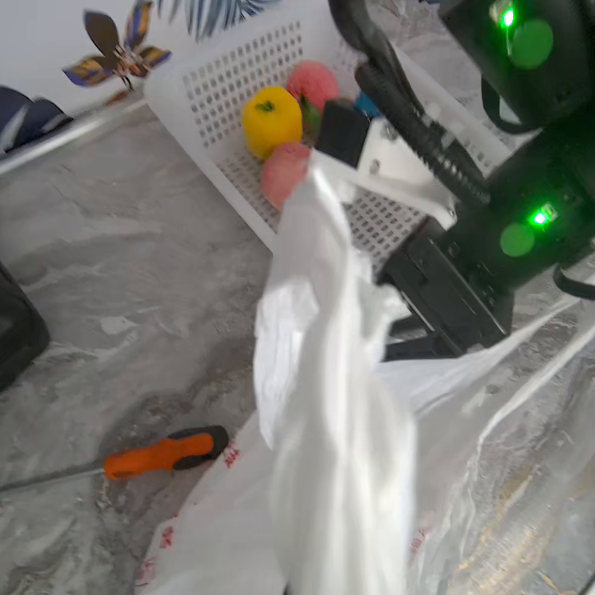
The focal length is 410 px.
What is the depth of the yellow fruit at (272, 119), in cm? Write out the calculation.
Real span ≈ 7.1 cm
Opposite edges: (244, 136), (299, 105)
Apparent span = sqrt((299 - 244)^2 + (136 - 105)^2) = 63 px
Depth = focal length * real span / apparent span = 410 * 7.1 / 63 = 46.2 cm
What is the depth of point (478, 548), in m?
0.397
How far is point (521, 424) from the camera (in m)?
0.442
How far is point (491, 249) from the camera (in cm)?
20.8
